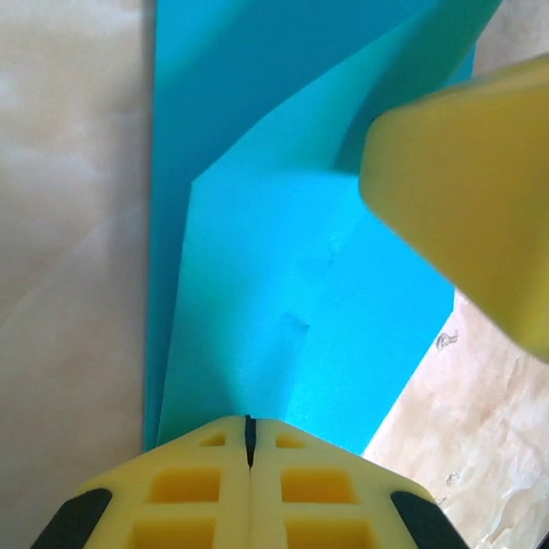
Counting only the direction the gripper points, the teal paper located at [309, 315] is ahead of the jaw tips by 2.0 centimeters.
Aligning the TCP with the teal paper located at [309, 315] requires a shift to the right.
